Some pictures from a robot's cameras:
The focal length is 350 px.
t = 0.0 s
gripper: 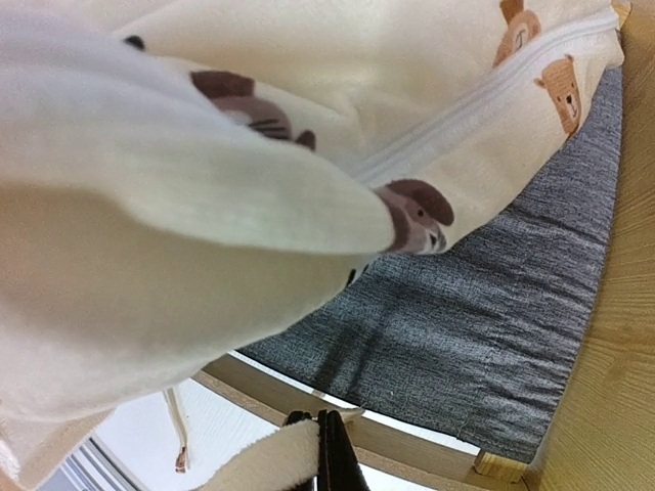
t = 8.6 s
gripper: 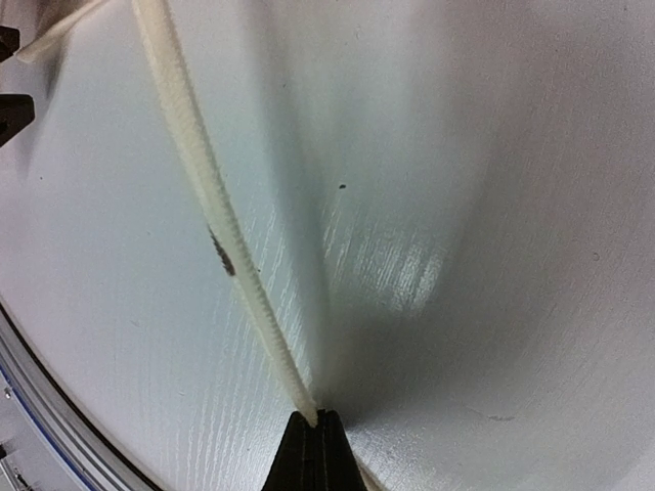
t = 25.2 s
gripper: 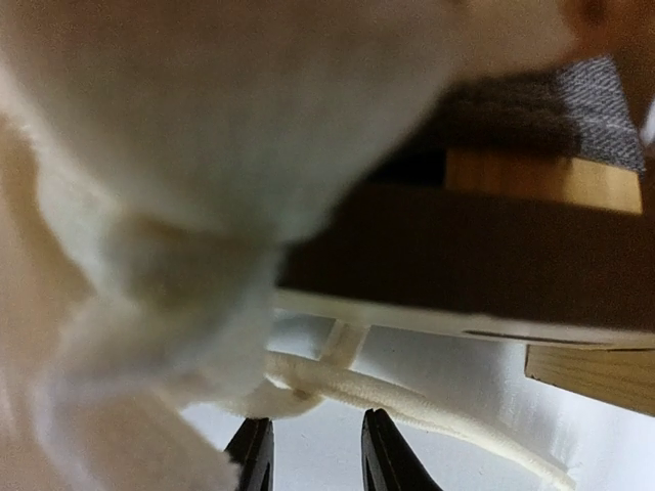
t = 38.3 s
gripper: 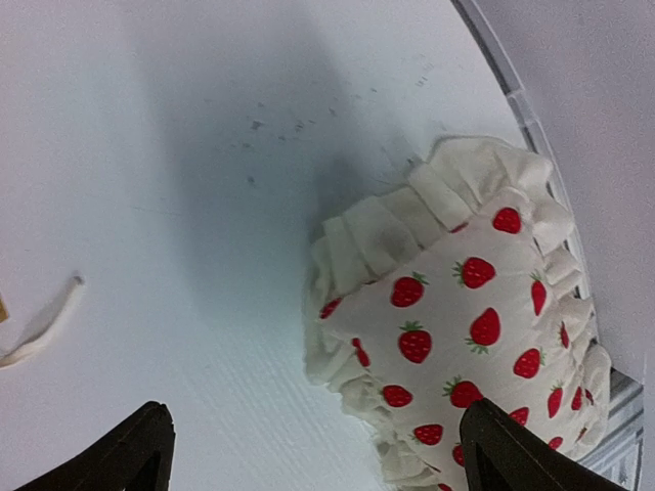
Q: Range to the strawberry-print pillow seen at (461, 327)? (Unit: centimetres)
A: approx. 16.1 cm
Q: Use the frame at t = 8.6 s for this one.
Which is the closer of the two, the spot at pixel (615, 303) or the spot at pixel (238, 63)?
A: the spot at pixel (615, 303)
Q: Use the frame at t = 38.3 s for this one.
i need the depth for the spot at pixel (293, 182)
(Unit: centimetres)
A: approx. 20.4 cm
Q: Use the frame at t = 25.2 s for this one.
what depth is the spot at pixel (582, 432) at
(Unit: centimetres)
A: approx. 8.8 cm
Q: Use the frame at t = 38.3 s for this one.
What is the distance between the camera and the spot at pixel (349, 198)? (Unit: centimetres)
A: approx. 20.5 cm
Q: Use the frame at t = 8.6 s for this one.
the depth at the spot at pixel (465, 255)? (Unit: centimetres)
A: approx. 7.3 cm
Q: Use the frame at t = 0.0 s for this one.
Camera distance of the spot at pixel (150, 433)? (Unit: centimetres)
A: approx. 30.7 cm
